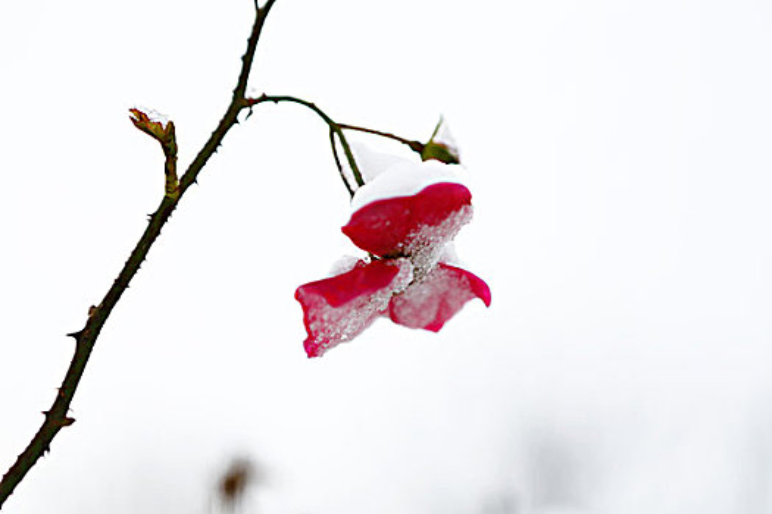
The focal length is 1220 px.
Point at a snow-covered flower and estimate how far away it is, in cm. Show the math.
Pixel: (397, 257)
Opposite edges: (319, 356), (458, 166)
Span in the image = sqrt((458 - 319)^2 + (356 - 166)^2) = 235 px
Real span ≈ 5.5 cm
Distance = focal length * real span / span in the image = 1220 * 5.5 / 235 = 28.6 cm
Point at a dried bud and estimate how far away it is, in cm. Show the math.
Pixel: (155, 128)
Opposite edges: (130, 110), (175, 143)
Span in the image = sqrt((175 - 130)^2 + (143 - 110)^2) = 56 px
Real span ≈ 1.3 cm
Distance = focal length * real span / span in the image = 1220 * 1.3 / 56 = 28.3 cm
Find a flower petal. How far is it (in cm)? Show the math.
Pixel: (410, 221)
Opposite edges: (349, 237), (471, 204)
Span in the image = sqrt((471 - 349)^2 + (237 - 204)^2) = 126 px
Real span ≈ 2.9 cm
Distance = focal length * real span / span in the image = 1220 * 2.9 / 126 = 28.1 cm
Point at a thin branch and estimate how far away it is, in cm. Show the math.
Pixel: (324, 118)
Opposite edges: (262, 94), (363, 181)
Span in the image = sqrt((363 - 262)^2 + (181 - 94)^2) = 133 px
Real span ≈ 3.3 cm
Distance = focal length * real span / span in the image = 1220 * 3.3 / 133 = 30.3 cm
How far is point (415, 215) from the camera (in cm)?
28.2
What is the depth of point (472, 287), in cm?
29.6
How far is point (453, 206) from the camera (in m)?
0.284
